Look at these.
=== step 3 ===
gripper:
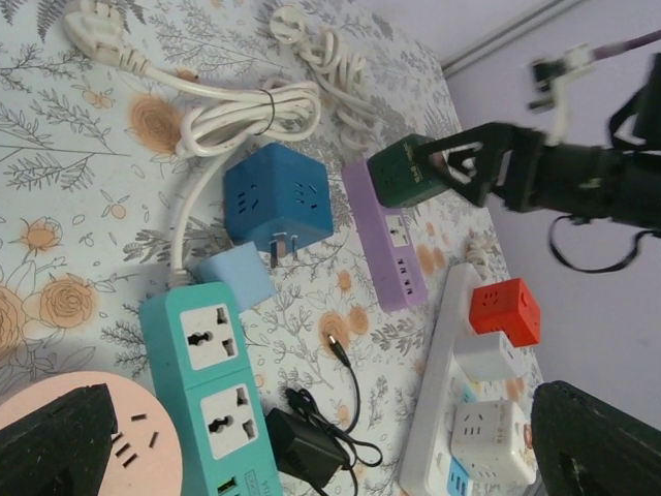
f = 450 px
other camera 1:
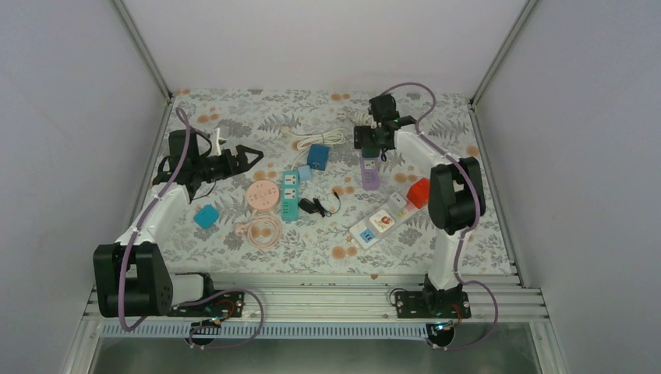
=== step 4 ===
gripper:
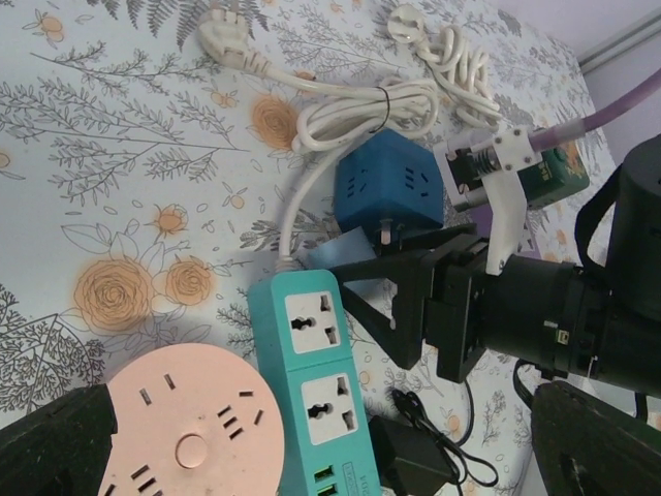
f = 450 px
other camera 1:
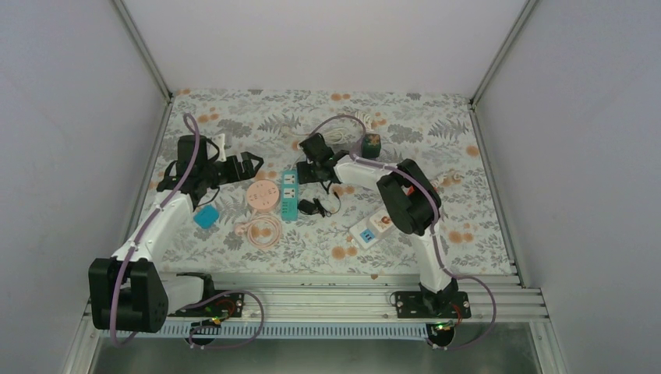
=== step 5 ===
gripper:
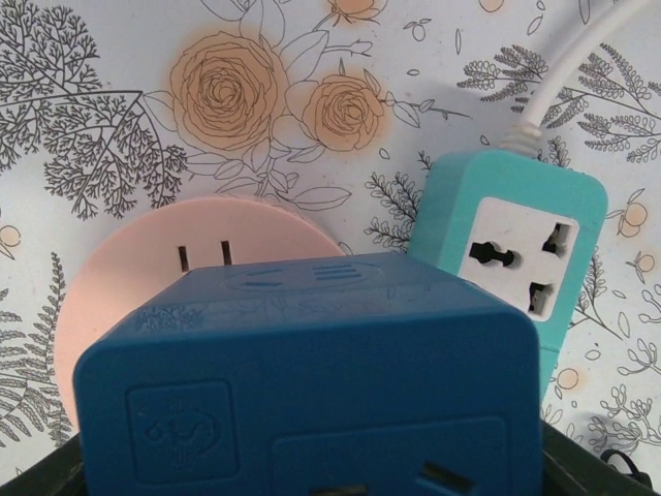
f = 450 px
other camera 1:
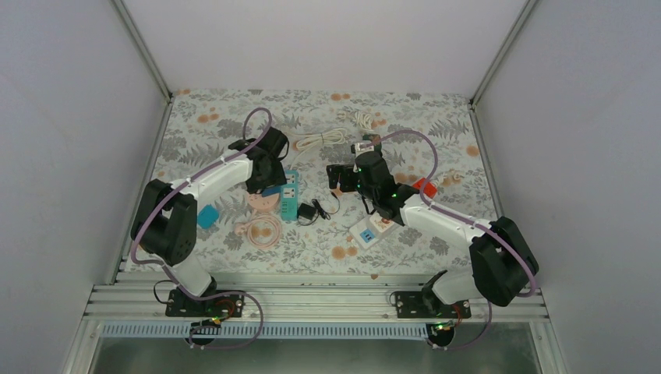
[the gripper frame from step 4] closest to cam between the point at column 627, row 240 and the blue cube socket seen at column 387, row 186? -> The point at column 627, row 240.
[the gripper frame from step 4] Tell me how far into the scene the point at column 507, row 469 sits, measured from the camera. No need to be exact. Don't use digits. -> Thirty-seven centimetres.
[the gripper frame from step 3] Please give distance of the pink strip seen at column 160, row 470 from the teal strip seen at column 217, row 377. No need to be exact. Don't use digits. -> Six centimetres.
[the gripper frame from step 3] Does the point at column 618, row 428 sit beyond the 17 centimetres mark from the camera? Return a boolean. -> False
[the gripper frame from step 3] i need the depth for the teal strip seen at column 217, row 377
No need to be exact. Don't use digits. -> Twenty-six centimetres.
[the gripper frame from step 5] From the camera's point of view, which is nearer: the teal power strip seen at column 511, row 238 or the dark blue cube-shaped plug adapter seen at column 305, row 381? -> The dark blue cube-shaped plug adapter.
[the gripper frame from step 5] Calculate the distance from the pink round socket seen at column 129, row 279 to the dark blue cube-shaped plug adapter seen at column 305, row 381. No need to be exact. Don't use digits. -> Ten centimetres.
